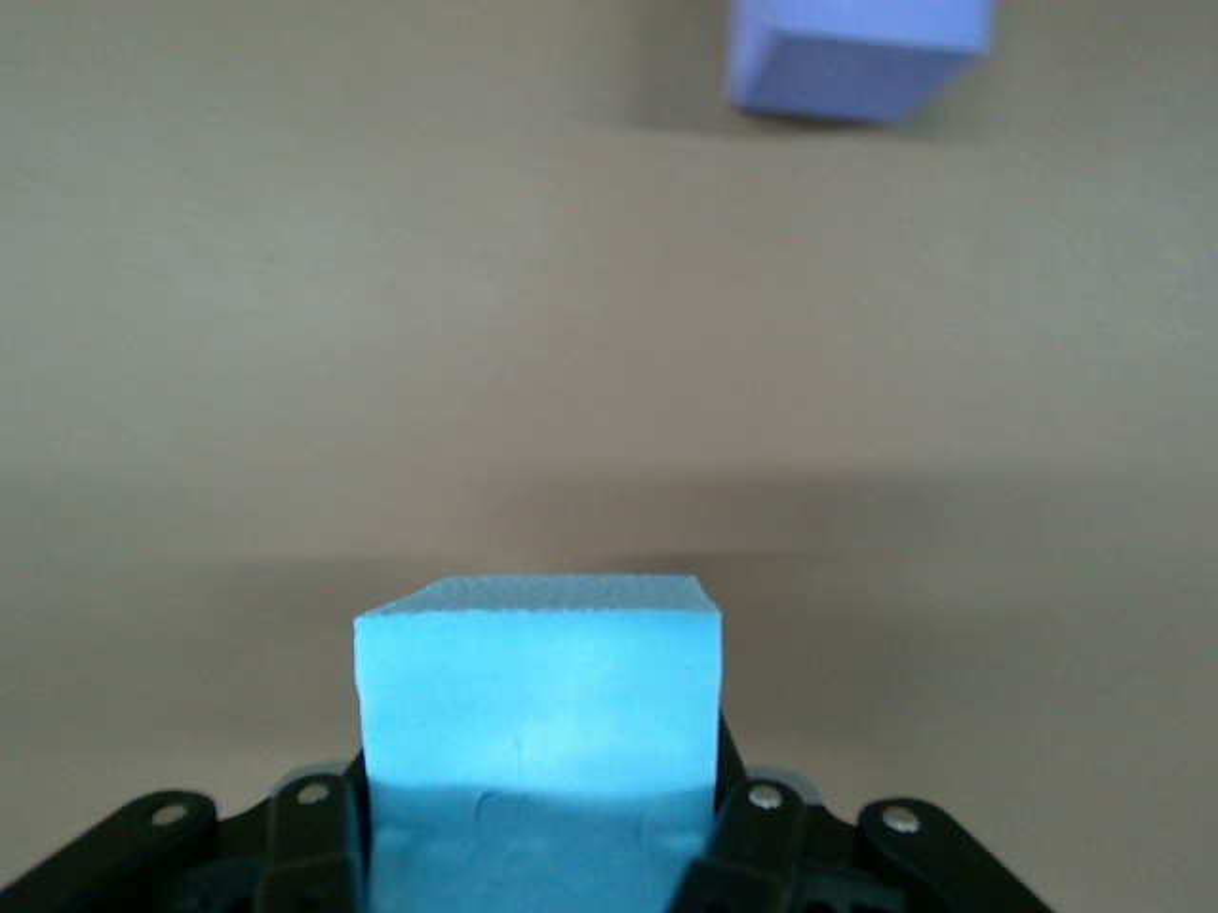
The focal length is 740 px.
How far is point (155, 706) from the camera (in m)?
0.274
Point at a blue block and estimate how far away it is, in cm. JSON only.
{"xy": [543, 695], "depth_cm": 11.0}
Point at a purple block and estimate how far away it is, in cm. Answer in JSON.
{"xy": [857, 50], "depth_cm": 21.0}
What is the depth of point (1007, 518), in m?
0.282
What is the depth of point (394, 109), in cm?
25.6
